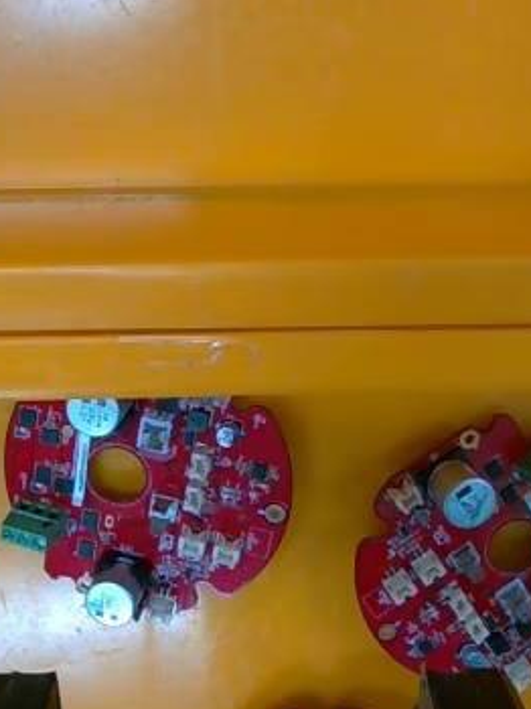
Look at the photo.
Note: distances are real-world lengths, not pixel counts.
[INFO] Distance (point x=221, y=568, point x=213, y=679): 6.0 centimeters
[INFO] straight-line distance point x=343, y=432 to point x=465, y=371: 7.9 centimeters
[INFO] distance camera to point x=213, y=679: 28.5 centimeters
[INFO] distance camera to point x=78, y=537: 25.6 centimeters
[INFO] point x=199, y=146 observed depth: 22.0 centimeters
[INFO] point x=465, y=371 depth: 17.8 centimeters
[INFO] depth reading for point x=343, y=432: 25.1 centimeters
